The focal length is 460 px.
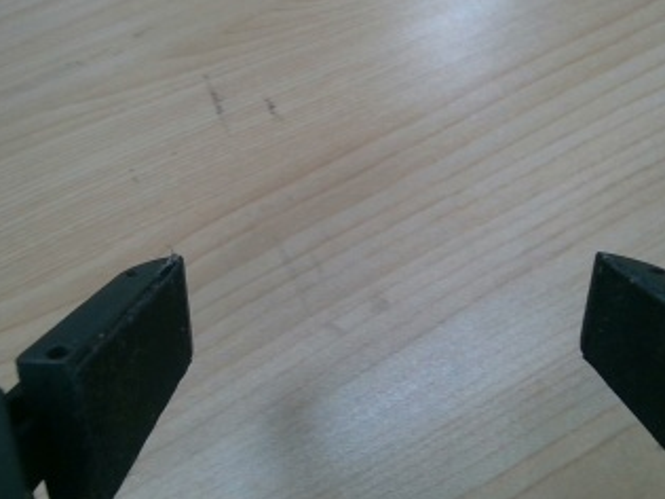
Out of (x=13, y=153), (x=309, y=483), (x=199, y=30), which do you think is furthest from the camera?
(x=199, y=30)

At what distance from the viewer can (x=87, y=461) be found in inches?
2.48

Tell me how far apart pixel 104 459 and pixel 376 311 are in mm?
90

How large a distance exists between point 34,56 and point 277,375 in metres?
0.226

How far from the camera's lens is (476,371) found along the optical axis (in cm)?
12.9

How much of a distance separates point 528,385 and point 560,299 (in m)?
0.029

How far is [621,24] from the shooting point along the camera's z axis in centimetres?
18.7

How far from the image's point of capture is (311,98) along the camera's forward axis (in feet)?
0.638

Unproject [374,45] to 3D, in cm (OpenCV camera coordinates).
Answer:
(1.9, -9.1, 20.4)

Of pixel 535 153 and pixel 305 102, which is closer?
pixel 535 153

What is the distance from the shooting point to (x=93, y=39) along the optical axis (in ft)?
0.796

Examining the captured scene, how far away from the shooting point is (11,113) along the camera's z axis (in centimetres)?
22.3

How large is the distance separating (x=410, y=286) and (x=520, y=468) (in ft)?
0.190

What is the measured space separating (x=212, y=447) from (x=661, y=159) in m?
0.172

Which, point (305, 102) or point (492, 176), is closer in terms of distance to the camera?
point (492, 176)

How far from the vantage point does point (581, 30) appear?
18.9 centimetres

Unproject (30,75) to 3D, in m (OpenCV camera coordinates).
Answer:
(-0.155, -0.090, 0.236)

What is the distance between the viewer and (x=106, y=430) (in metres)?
0.067

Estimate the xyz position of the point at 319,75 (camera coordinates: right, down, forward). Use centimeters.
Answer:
(-0.5, -7.6, 20.1)

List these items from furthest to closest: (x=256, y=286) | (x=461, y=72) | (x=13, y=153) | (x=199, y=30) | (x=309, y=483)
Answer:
(x=199, y=30)
(x=13, y=153)
(x=461, y=72)
(x=256, y=286)
(x=309, y=483)

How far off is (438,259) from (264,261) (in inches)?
2.30

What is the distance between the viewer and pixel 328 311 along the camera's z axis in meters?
0.145

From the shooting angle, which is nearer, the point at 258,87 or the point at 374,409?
the point at 374,409
